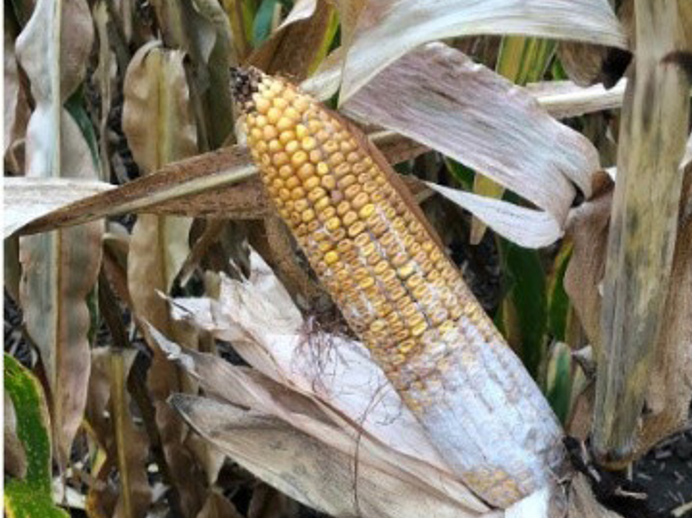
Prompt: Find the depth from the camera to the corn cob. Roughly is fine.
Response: 632mm.

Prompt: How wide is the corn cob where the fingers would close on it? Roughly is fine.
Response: 43mm.

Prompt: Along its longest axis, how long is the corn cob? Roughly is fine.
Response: 187mm.

